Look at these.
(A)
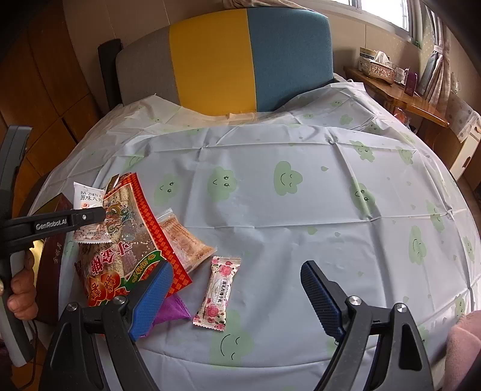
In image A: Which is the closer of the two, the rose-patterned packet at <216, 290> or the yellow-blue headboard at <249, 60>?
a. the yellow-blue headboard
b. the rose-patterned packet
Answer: b
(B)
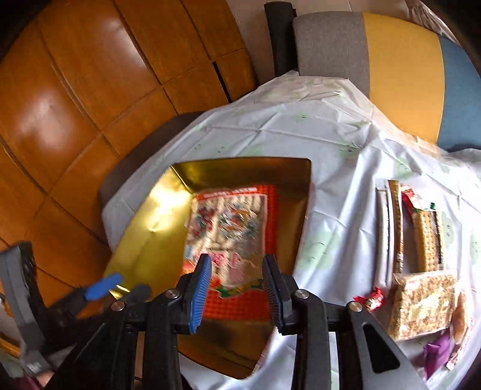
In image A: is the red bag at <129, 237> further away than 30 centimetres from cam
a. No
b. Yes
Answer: a
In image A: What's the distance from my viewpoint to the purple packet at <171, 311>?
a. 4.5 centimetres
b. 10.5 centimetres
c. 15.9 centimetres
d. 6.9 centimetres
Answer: c
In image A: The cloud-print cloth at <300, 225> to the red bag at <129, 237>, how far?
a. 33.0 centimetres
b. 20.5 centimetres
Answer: b
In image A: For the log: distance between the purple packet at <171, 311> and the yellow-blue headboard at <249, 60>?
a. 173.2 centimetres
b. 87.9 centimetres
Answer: b
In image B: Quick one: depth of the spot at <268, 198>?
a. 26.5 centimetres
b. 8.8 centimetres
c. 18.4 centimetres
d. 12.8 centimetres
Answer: a
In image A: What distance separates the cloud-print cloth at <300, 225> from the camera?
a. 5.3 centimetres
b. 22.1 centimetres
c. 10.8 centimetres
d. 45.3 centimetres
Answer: b
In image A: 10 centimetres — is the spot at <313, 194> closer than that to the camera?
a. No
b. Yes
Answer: a
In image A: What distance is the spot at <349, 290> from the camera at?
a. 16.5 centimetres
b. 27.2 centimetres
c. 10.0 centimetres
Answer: a
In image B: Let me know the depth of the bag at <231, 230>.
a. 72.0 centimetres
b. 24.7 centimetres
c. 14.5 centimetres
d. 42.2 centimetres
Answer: b
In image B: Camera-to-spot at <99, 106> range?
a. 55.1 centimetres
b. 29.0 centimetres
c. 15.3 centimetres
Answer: a
